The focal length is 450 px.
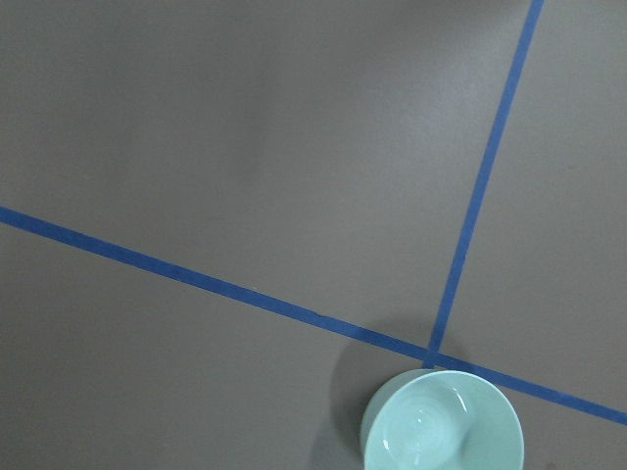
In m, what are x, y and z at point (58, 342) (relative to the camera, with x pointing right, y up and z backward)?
(-0.173, -0.072, -0.308)

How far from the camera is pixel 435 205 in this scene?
356 millimetres

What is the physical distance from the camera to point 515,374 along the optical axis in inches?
14.52

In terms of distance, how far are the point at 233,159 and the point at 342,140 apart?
0.08 meters

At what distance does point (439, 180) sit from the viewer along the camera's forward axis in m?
0.36

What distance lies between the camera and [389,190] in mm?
349

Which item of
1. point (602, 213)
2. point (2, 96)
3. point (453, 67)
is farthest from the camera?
point (602, 213)

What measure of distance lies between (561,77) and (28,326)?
1.463 ft

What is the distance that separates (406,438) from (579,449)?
0.519ft

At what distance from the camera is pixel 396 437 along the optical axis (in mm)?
345

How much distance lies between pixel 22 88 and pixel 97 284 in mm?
140

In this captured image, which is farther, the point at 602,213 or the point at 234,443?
the point at 602,213

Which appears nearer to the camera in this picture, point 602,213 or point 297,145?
point 297,145

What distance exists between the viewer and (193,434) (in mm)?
325

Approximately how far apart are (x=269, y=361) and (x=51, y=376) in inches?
5.83

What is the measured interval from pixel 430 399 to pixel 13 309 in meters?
0.30

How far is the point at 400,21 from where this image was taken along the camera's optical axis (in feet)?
1.15

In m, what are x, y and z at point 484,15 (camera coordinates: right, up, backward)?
(0.136, 0.177, -0.362)

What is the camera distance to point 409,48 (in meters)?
0.35

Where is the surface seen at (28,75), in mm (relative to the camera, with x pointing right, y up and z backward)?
(-191, 108, -303)

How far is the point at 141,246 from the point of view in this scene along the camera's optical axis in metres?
0.32

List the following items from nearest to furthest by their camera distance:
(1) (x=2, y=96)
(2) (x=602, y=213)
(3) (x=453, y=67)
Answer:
1. (1) (x=2, y=96)
2. (3) (x=453, y=67)
3. (2) (x=602, y=213)
